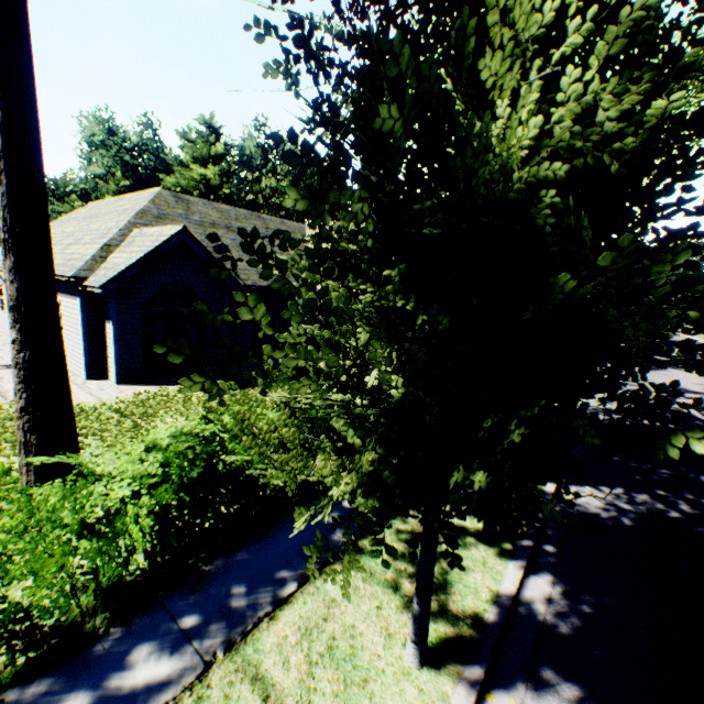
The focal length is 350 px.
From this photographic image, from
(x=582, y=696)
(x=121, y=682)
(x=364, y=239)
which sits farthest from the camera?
(x=582, y=696)

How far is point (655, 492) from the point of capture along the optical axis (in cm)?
743

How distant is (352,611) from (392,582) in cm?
68

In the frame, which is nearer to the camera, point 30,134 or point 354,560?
point 354,560

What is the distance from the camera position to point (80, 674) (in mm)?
3285

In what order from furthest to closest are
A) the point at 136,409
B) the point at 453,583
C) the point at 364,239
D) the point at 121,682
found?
the point at 136,409 → the point at 453,583 → the point at 121,682 → the point at 364,239

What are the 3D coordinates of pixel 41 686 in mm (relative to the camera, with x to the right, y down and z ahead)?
(-2797, 3015, 3168)

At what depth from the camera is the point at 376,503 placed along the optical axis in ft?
8.74

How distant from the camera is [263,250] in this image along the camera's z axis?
1603 mm

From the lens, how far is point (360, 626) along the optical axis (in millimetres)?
3936

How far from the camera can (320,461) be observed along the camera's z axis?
2.39m

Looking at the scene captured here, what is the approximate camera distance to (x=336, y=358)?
1.98 m

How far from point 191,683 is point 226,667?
304 mm

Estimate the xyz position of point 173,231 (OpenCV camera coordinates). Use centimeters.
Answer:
(-607, -409, 1195)

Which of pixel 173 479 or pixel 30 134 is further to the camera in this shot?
pixel 30 134

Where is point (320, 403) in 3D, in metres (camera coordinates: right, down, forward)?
(-0.19, 0.31, 2.11)

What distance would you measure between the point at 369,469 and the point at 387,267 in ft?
5.11

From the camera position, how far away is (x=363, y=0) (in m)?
2.00

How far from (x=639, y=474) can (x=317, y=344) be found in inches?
622

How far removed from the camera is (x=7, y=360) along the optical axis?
44.9ft

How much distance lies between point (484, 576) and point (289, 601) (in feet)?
8.49

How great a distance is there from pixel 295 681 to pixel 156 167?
74.8 meters

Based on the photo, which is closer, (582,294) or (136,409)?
(582,294)
